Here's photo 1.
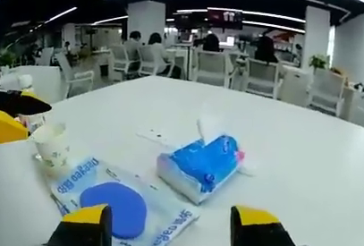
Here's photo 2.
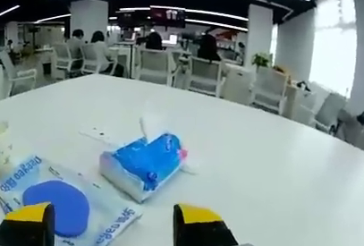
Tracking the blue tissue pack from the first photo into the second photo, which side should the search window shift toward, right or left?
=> left
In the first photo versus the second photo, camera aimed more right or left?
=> left
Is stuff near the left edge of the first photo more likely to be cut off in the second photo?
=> yes
